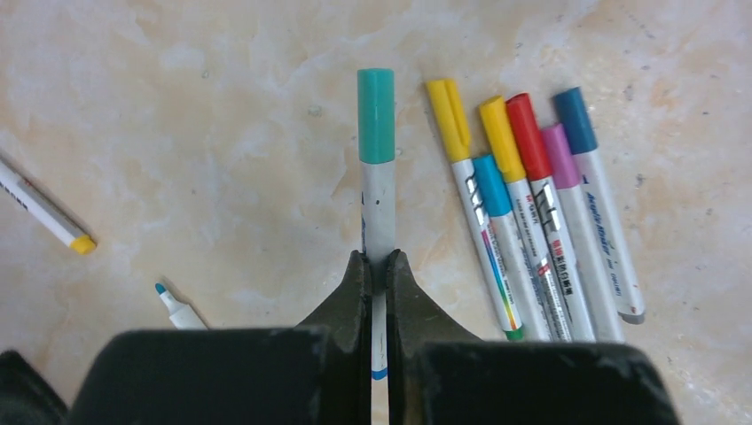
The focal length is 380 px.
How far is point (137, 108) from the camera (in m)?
0.208
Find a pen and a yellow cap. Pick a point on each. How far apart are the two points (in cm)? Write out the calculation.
Pen: at (567, 101), depth ≈ 17.8 cm
Yellow cap: at (492, 108), depth ≈ 17.9 cm
Difference across the image ≈ 3.5 cm
Depth difference = 17.9 - 17.8 = 0.1 cm
Straight-line distance = sqrt(difference across the image^2 + depth difference^2) = sqrt(3.5^2 + 0.1^2) = 3.5 cm
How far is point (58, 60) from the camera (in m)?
0.208
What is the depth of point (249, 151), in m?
0.206
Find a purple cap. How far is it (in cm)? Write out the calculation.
Pixel: (554, 137)
Edges: (550, 127), (570, 187)
Size in the image = sqrt((570 - 550)^2 + (187 - 127)^2) = 63 px
Real size ≈ 3.0 cm
Distance = focal length * real size / size in the image = 380 * 3.0 / 63 = 18.1 cm
